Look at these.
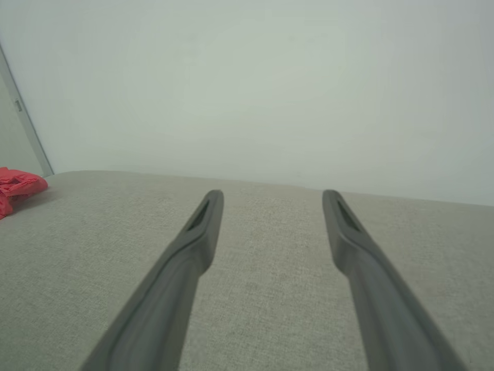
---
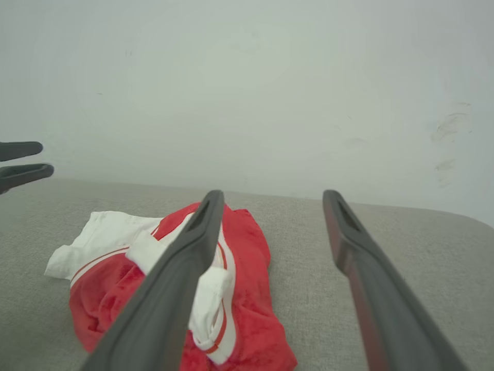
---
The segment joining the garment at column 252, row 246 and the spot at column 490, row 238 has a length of 37.9 cm.
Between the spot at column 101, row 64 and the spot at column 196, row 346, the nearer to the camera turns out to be the spot at column 196, row 346.
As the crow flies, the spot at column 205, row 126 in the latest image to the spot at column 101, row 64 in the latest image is 29.4 cm.
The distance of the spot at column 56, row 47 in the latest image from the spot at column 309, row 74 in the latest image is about 63.4 cm.
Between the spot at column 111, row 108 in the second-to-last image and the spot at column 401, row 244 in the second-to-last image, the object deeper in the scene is the spot at column 111, row 108 in the second-to-last image.
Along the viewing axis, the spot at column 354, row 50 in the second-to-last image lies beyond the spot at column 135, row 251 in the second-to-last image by 16.7 cm.
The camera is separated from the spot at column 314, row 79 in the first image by 55.0 cm.
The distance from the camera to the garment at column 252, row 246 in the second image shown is 27.4 cm.
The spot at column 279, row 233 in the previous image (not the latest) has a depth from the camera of 33.1 cm.
